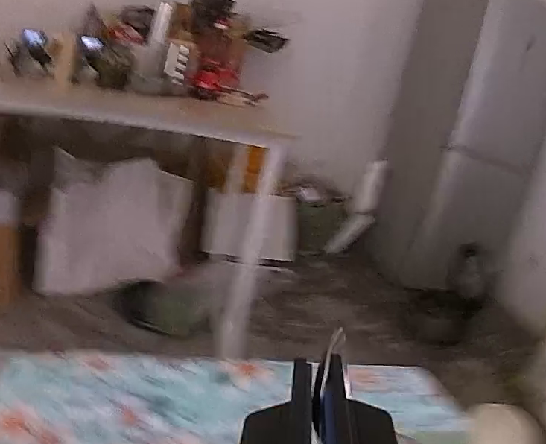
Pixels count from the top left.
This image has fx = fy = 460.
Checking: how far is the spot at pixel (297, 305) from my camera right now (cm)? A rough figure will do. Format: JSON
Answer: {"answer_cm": 176}
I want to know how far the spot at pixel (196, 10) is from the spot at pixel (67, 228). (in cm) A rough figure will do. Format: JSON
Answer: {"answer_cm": 98}
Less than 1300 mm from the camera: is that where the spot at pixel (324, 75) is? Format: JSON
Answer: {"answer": false}
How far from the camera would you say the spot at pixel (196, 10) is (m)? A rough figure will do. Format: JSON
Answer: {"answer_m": 1.69}
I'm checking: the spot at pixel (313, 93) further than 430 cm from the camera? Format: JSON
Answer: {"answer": false}
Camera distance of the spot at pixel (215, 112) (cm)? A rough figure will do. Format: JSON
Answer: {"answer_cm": 126}
